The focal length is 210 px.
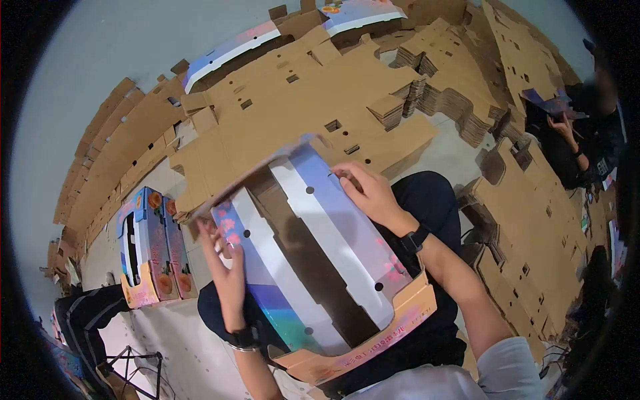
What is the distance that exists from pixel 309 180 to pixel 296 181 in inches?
0.90

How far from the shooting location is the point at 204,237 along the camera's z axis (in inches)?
11.19

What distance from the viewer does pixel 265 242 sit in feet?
1.09

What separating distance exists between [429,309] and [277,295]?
249mm

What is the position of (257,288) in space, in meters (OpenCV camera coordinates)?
(-0.109, 0.159, 0.313)

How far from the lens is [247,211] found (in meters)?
0.35

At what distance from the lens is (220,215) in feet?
1.20

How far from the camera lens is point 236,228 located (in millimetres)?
348

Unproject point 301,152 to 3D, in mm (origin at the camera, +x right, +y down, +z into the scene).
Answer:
(-36, -81, 384)

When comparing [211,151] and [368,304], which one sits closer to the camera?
[368,304]

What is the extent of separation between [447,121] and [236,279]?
83.4cm

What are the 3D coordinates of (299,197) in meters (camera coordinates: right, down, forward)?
(-0.038, 0.003, 0.351)

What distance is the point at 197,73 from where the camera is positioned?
59.1 cm

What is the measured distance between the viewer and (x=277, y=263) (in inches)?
12.55

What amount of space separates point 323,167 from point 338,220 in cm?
10.2

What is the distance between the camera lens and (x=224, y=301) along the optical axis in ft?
0.92

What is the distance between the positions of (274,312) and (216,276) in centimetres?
11.3

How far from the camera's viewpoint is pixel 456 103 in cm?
58.7

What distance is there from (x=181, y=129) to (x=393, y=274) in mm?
1094
